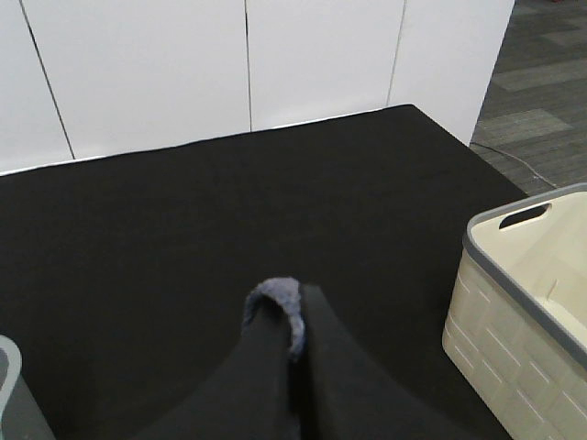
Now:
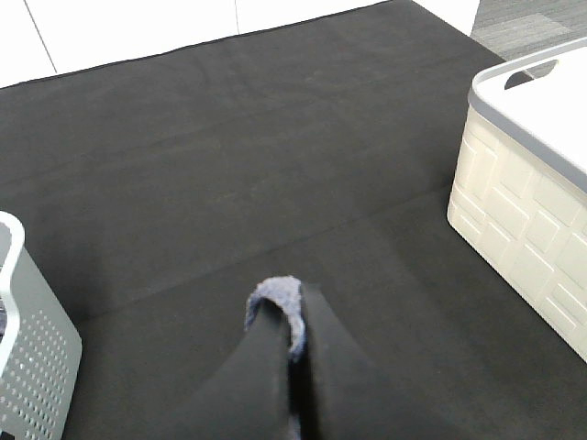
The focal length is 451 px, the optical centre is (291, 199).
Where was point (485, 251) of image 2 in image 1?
[479, 387]
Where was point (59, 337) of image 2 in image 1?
out of view
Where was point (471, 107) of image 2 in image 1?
[466, 251]
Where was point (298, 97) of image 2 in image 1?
[302, 200]
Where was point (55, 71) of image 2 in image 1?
[73, 158]
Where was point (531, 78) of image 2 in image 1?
[526, 218]
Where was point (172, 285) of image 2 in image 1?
[160, 401]
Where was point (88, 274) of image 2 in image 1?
[78, 382]
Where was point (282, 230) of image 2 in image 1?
hidden
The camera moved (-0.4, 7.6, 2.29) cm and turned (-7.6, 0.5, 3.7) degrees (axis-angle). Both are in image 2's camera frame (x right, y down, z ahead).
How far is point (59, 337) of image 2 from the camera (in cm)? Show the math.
In image 1: out of view, so can't triangulate
Depth by eye ≈ 45.4 cm
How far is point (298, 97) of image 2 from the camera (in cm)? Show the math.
In image 1: (302, 200)
Lens distortion: small
With the camera's turn undone = (302, 200) rotated by (7.6, -0.5, -3.7) degrees = (296, 139)
Disparity in y = 139 - 97 = 42 px
Pixels from centre = 139 - 199 = -60 px
Depth = (focal length * move down - pixels from centre * move ahead) / disparity = (451 * 7.6 - (-60) * 2.29) / 42 = (3427.6 - (-137.4)) / 42 = 3565 / 42 = 84.9 cm
